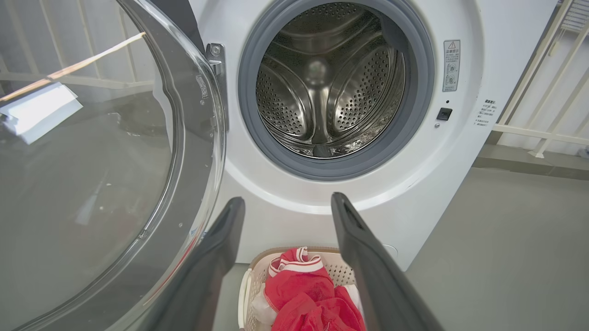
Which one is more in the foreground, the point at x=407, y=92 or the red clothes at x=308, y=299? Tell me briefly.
The red clothes at x=308, y=299 are closer.
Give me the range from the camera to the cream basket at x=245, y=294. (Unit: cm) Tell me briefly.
Around 40.2cm.
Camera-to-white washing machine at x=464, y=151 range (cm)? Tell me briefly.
Depth: 41.8cm.
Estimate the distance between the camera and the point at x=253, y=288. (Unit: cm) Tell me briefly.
Its depth is about 43.9cm.
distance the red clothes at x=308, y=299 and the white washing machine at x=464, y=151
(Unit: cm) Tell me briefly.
It's about 39.1cm.
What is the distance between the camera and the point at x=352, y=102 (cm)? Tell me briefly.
74.3cm or so.
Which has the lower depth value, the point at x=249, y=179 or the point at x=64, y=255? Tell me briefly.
Closer: the point at x=64, y=255
